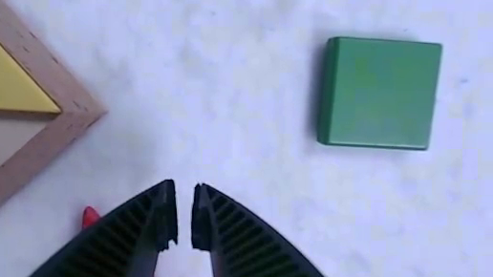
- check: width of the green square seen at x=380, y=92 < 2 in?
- yes
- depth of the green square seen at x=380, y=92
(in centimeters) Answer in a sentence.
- In camera coordinates, the green square seen at x=380, y=92 has a depth of 13.8 cm.
